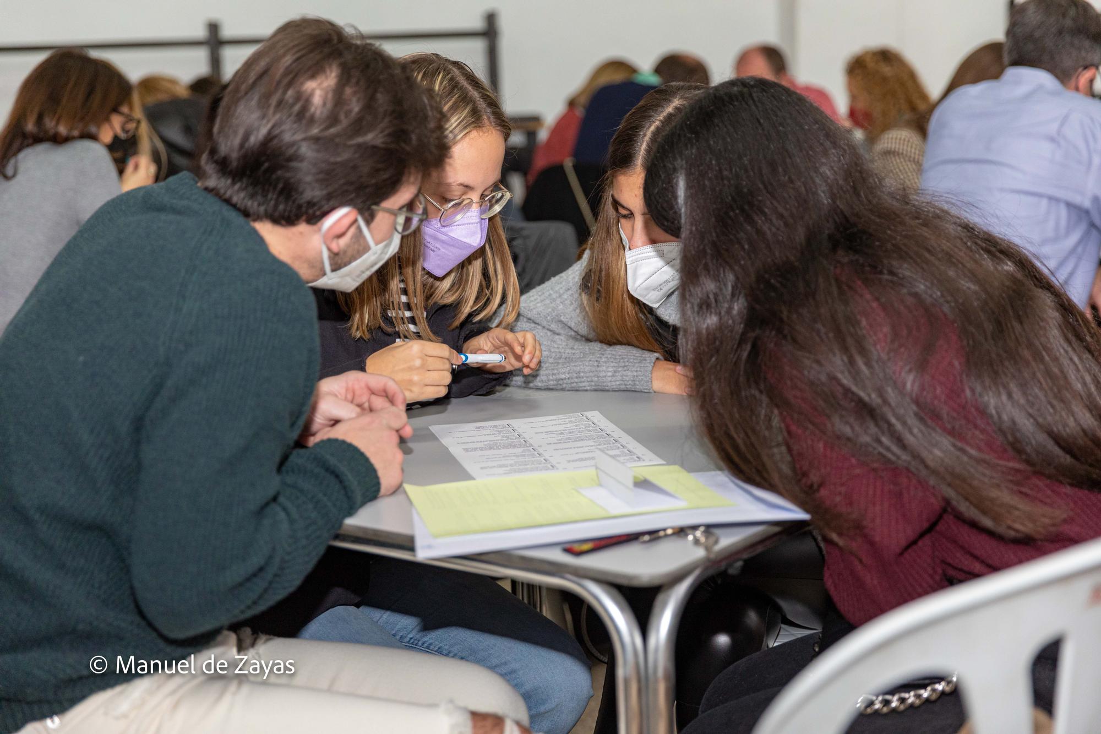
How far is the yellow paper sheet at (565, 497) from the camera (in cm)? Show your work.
Opposite edges: (417, 512), (703, 485)
Real size: about 30.6 cm
Size in pixels = sqrt((703 - 417)^2 + (512 - 485)^2) = 287 px
Focal length: about 980 px
Depth = focal length * real size / size in pixels = 980 * 30.6 / 287 = 104.5 cm
